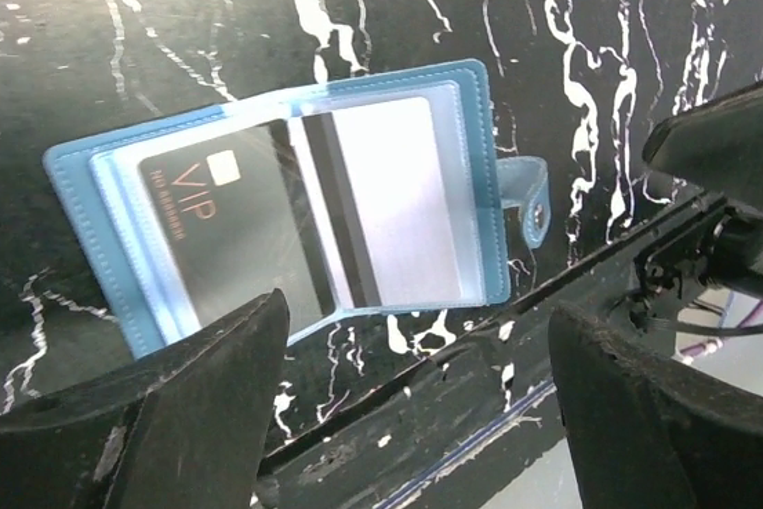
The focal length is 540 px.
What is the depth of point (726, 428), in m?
0.063
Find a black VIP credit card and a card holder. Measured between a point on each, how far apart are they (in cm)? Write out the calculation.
Black VIP credit card: pixel (231, 203), depth ≈ 19.4 cm
Card holder: pixel (356, 193), depth ≈ 21.3 cm
Gap in the image plane ≈ 4.3 cm
Depth gap = 21.3 − 19.4 = 1.9 cm
Distance = √(gap in the image plane² + depth gap²) = √(4.3² + 1.9²) = 4.7 cm
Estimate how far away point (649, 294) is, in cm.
39.6
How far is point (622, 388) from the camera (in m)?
0.094
